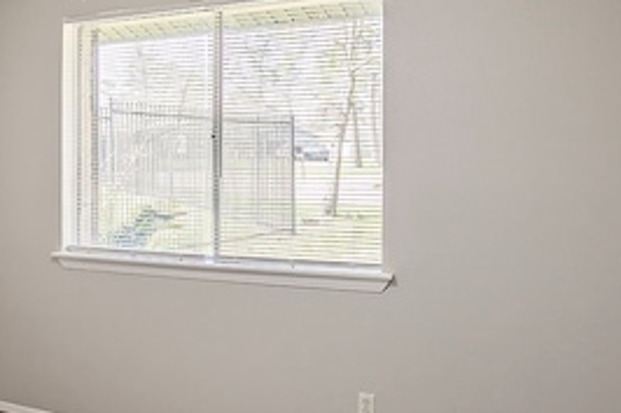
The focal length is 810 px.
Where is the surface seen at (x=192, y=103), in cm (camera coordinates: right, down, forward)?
(-56, -48, 371)

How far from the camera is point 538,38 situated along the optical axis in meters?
2.99

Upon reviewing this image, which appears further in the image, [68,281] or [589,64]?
[68,281]

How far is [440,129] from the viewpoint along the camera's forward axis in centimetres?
316

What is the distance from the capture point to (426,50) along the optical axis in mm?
3165

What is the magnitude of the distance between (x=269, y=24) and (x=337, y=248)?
1027mm

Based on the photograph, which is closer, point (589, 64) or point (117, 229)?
point (589, 64)

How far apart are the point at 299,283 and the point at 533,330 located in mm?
936

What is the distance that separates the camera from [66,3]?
12.7ft

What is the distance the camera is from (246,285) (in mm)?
3546

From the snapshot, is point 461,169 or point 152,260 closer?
point 461,169

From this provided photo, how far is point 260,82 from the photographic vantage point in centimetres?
355

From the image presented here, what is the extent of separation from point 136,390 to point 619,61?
2512mm

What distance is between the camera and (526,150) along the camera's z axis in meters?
3.03

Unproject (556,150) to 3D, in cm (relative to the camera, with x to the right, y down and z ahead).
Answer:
(87, -21, 299)

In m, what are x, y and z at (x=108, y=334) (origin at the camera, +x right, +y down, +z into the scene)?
(-0.99, 0.62, 3.86)

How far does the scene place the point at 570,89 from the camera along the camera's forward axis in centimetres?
296

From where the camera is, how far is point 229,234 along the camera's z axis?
366 centimetres

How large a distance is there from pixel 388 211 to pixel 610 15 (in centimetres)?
107

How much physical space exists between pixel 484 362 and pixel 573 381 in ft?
1.02

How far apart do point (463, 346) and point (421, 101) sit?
0.95 m
